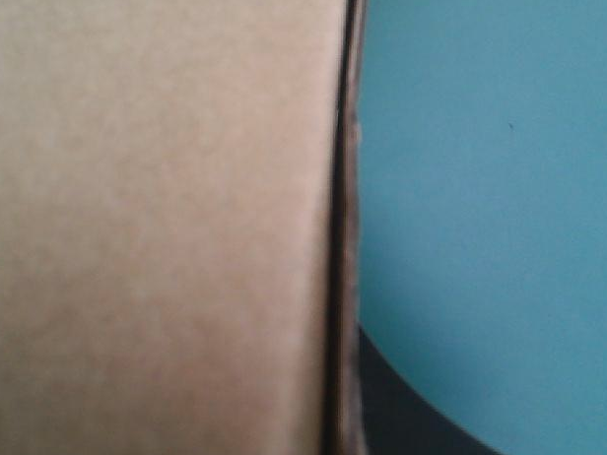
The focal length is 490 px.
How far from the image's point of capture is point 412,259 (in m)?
0.236

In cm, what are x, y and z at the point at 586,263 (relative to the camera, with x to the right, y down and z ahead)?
(12.8, 1.6, 22.3)

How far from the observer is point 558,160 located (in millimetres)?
232

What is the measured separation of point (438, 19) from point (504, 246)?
123 millimetres

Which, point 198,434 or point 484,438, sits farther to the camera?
point 484,438

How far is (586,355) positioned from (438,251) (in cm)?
7.6

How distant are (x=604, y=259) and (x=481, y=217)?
5.5 centimetres

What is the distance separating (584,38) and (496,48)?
0.042 metres

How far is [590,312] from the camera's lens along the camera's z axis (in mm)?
220

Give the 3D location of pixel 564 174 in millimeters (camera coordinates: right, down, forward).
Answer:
(122, -25, 230)

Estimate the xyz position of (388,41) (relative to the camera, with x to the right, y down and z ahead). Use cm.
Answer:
(4.5, -9.9, 25.6)

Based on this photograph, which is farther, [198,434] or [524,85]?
[524,85]

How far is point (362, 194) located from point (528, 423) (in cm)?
12.6

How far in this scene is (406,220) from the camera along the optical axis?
9.42 inches

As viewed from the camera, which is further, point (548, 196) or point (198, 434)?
point (548, 196)

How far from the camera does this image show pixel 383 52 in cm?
25.5

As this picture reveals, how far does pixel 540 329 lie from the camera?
22.2 cm

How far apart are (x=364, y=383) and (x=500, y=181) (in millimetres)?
180

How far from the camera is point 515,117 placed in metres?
0.238

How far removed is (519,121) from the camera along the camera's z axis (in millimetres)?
237

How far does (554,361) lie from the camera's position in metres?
0.219
